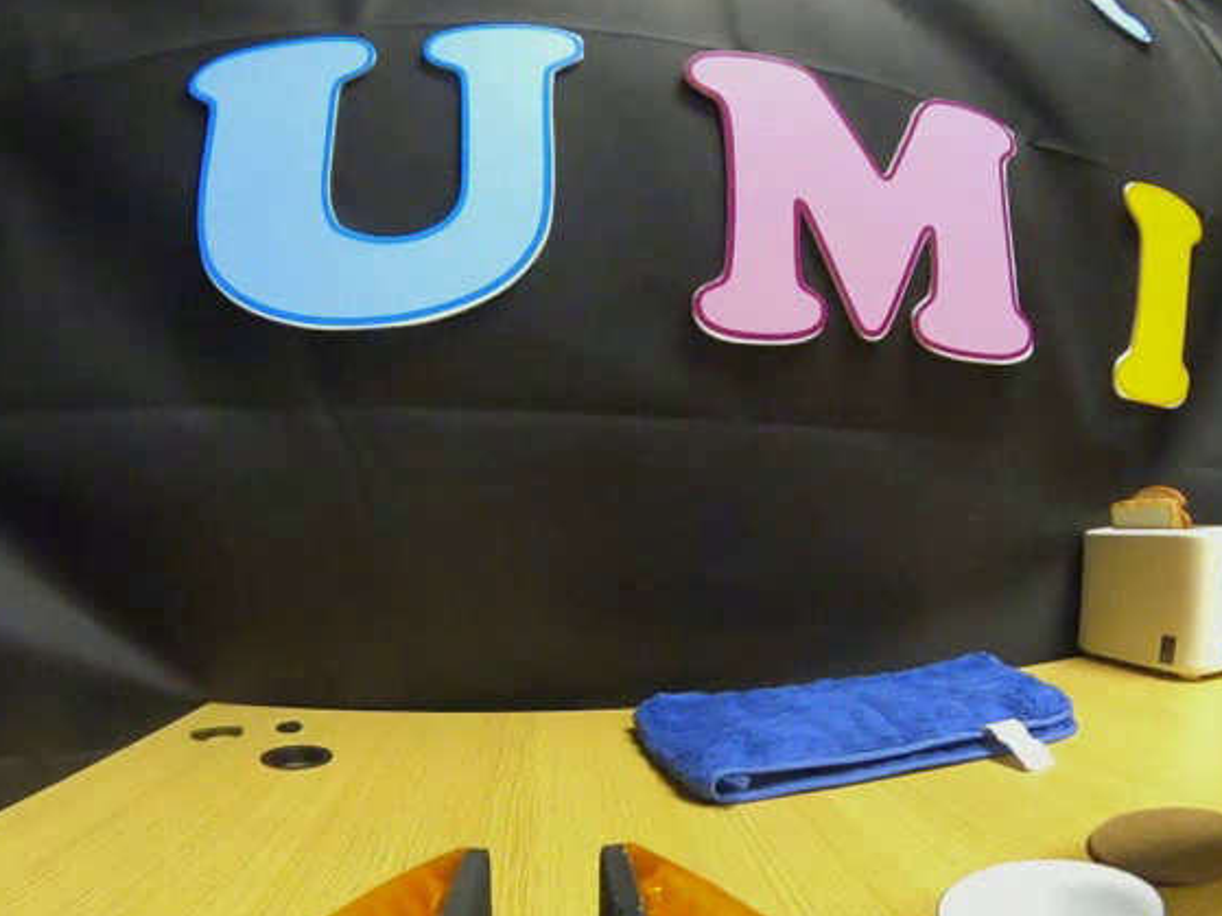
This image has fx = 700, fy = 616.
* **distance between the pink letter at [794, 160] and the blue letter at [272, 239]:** 17.6 inches
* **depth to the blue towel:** 17.4 inches
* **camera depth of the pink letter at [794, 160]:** 19.6 inches
